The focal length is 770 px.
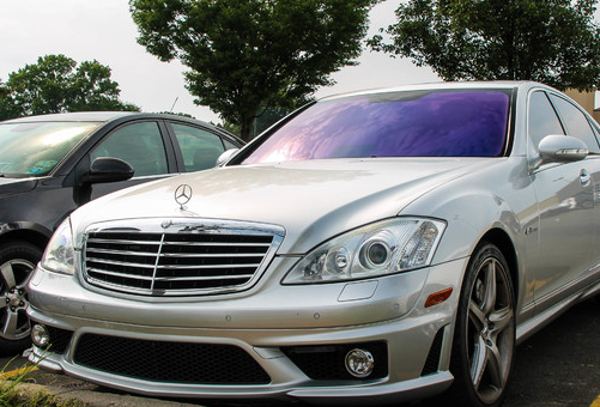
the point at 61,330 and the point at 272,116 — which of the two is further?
the point at 272,116

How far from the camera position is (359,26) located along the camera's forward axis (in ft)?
109

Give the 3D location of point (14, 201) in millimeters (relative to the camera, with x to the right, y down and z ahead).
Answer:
(-1730, -11, 4669)

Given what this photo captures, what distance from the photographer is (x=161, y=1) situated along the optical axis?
3195 centimetres

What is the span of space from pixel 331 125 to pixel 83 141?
1904mm

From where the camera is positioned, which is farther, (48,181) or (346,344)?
(48,181)

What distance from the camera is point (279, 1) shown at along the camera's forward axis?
102ft

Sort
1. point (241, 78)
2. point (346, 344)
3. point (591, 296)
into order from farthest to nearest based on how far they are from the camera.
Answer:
point (241, 78)
point (591, 296)
point (346, 344)

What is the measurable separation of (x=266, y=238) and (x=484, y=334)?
1.04 m

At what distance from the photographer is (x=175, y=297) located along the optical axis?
2.89 metres

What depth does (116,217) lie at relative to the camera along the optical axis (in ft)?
10.7

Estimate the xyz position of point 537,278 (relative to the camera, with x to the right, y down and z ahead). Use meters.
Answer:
(1.17, 0.37, 3.77)

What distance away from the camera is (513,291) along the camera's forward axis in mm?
3457

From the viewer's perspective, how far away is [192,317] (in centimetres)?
281

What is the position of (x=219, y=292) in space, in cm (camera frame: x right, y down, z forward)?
(-30, 33, 283)

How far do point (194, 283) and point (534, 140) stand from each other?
2232mm

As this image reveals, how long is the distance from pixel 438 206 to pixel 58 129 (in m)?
3.59

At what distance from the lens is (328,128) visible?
4.53 meters

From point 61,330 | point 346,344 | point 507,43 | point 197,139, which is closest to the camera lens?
point 346,344

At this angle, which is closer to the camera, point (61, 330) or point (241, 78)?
point (61, 330)

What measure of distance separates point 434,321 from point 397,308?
182mm

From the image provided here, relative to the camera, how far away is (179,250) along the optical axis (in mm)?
2969

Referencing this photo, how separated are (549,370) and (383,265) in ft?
5.76
